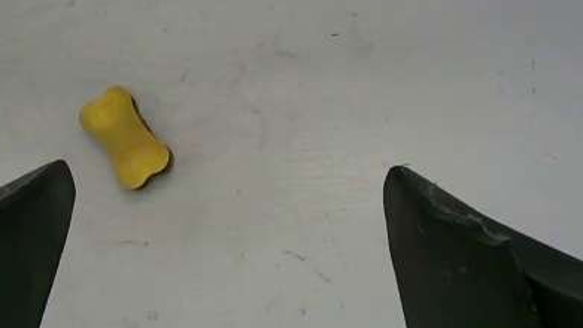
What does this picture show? A yellow, bone-shaped object lies on a marked pale surface, with two dark gripper fingers at the edges of the view.
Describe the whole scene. The view looks onto a pale grey-white surface with small scuffs and dark specks. A yellow bone-shaped object with a dark underside lies towards the upper left. Dark gripper fingers reach in from the lower left and lower right, and nothing is held between them.
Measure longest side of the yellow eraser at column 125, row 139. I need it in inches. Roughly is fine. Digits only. 3
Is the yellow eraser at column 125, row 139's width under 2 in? yes
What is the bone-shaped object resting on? A scuffed, whitish surface
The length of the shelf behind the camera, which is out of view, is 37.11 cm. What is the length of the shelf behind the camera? 37.11 cm
